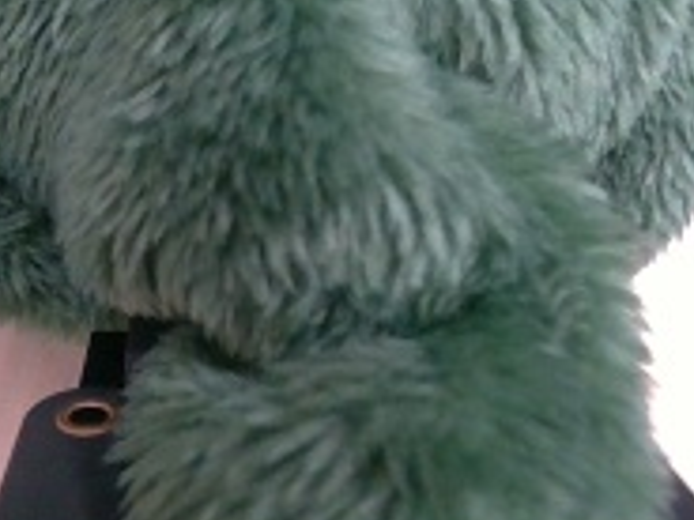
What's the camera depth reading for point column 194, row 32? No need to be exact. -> 3 inches
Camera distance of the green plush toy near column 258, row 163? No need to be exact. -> 3 inches
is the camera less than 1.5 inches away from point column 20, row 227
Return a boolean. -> False
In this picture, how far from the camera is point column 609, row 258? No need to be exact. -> 3 inches
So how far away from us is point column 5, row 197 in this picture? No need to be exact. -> 3 inches
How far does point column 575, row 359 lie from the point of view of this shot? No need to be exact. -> 3 inches
